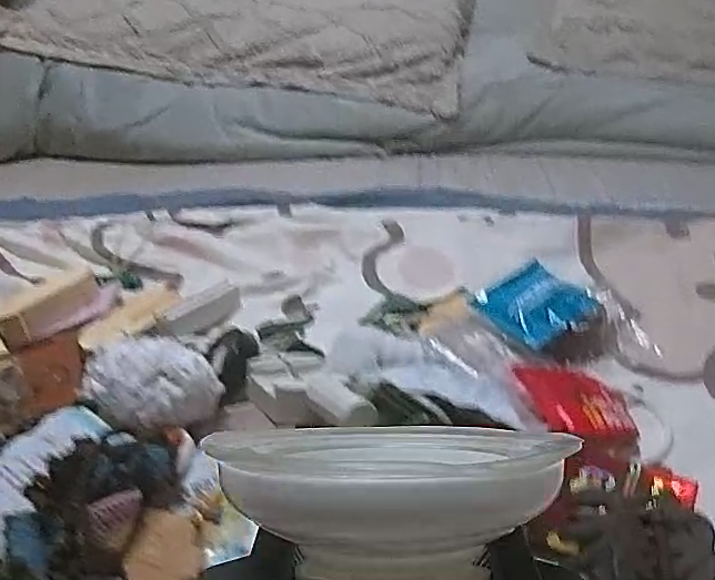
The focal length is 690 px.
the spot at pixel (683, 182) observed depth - 75.1 centimeters
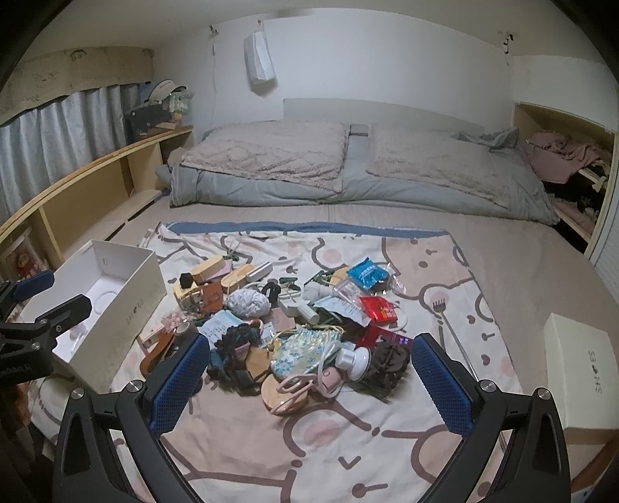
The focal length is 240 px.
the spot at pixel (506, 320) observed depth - 37.5 centimeters
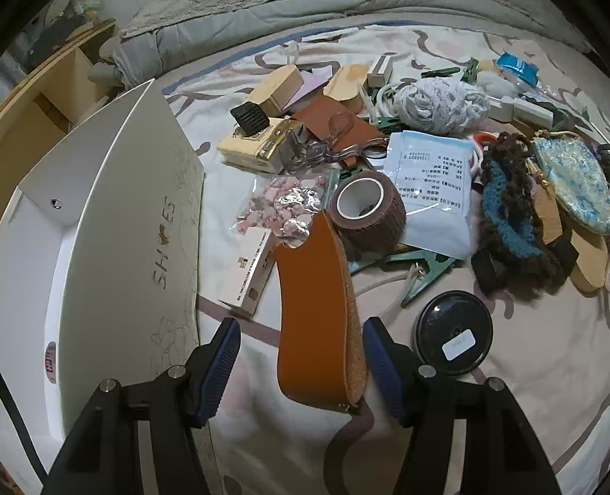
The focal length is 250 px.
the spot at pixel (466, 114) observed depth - 14.5 centimeters
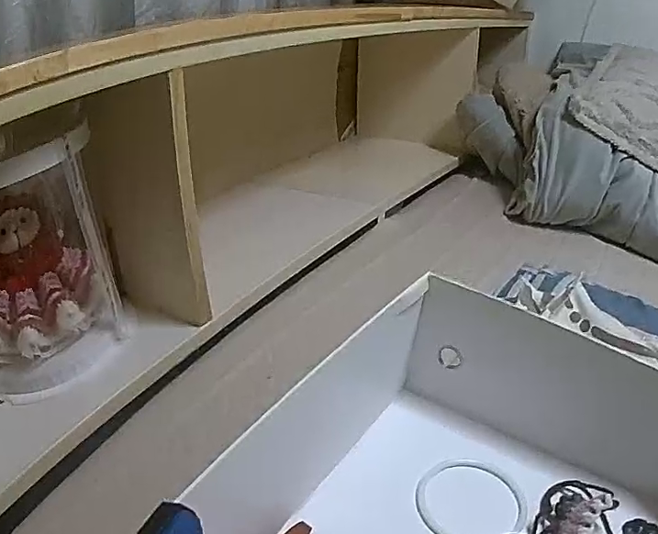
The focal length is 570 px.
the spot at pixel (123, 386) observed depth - 46.4 centimeters
